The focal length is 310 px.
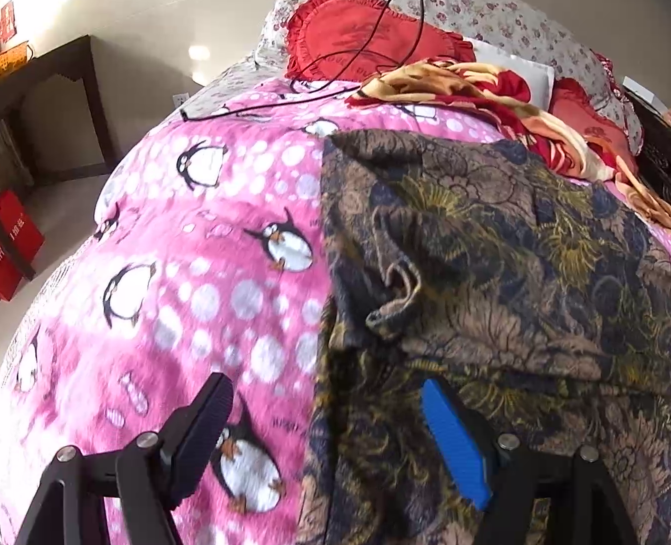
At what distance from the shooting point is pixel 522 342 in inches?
6.62

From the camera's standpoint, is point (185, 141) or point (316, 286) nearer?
point (316, 286)

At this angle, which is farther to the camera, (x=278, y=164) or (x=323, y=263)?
(x=278, y=164)

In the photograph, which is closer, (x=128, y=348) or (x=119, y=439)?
(x=119, y=439)

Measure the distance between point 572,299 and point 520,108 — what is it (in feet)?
0.90

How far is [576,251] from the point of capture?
20.4cm

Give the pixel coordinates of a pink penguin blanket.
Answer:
(188, 255)

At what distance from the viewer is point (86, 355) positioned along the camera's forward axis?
0.453 ft

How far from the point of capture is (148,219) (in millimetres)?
230

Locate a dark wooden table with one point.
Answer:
(14, 121)

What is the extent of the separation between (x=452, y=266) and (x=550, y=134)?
289 millimetres

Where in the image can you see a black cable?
[421,17]

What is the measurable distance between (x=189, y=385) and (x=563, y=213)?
32.0 cm

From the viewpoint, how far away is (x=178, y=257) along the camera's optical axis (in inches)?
7.07

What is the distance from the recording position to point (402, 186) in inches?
8.22

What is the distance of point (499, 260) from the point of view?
7.51 inches

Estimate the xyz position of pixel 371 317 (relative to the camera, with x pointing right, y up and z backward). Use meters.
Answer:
(0.020, -0.024, -0.163)

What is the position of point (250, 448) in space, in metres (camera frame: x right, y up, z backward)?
(-0.042, -0.087, -0.130)

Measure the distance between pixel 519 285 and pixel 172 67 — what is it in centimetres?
144.9

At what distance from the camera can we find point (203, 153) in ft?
0.81

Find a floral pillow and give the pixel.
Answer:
(488, 10)
